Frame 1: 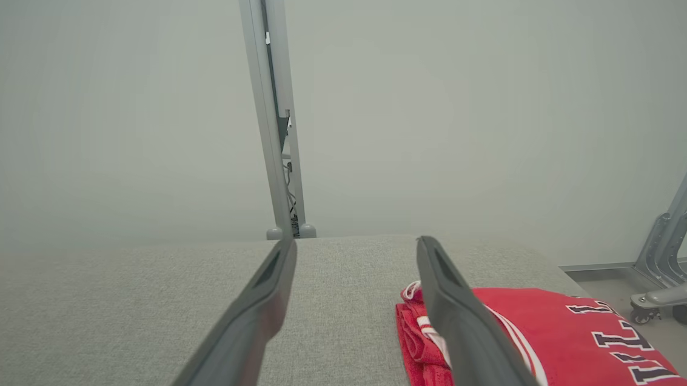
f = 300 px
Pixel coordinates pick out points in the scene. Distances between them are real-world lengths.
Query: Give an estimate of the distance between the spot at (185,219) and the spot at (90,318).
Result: 44.7 centimetres
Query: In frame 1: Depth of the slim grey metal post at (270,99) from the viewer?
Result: 61.7 centimetres
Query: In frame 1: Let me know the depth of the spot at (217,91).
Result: 60.2 centimetres
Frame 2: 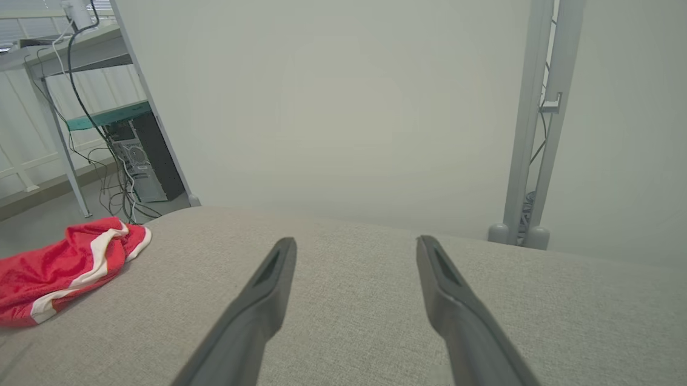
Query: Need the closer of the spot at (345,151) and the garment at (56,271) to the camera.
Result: the garment at (56,271)
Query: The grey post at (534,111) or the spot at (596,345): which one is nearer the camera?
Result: the spot at (596,345)
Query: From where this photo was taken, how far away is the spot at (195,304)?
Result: 32.6 centimetres
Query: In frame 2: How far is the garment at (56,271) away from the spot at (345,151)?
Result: 55.2 centimetres
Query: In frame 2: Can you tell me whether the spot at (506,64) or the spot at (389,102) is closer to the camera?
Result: the spot at (506,64)
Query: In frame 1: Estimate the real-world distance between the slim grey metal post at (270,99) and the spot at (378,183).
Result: 28.6 centimetres
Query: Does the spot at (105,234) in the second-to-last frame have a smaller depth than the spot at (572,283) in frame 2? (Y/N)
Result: N
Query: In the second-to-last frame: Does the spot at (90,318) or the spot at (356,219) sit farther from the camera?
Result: the spot at (356,219)
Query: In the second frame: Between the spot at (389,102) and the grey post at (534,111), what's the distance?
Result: 26.7 centimetres
